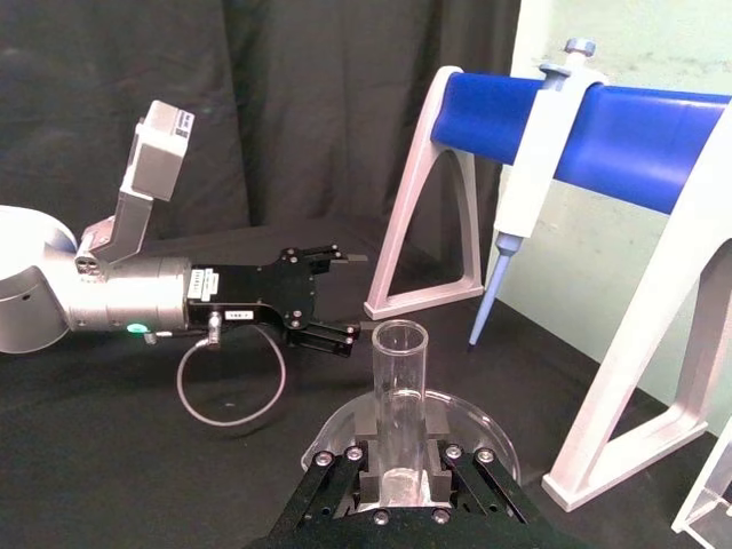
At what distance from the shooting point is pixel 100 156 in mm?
638

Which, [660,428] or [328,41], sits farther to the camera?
[328,41]

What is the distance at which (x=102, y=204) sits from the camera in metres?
0.667

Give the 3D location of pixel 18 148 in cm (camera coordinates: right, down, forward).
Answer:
(-46.2, -17.0, 59.5)

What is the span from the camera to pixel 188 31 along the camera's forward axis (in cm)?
61.4

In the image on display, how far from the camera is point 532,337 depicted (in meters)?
0.514

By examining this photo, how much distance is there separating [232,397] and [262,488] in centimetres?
10.3

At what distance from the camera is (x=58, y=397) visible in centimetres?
40.1

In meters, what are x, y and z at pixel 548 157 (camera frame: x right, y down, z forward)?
(0.130, -0.084, 0.317)

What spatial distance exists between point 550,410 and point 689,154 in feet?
0.816

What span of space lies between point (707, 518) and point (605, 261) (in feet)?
1.709

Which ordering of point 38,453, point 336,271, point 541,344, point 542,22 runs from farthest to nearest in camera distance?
1. point 542,22
2. point 336,271
3. point 541,344
4. point 38,453

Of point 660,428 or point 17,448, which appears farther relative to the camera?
point 660,428

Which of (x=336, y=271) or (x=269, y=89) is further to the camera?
(x=269, y=89)

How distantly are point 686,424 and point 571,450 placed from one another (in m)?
0.139

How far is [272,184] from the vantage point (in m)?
0.778

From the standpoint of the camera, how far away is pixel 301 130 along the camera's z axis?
755mm

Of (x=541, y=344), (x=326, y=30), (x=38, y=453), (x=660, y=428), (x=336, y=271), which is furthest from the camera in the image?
(x=326, y=30)

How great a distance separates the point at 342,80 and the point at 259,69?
13.7 centimetres

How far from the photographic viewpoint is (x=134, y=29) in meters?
0.589

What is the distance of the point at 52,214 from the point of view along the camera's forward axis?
2.119 feet

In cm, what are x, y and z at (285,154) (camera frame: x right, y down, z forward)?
(-13.5, -20.4, 76.3)

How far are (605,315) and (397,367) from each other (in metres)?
0.771
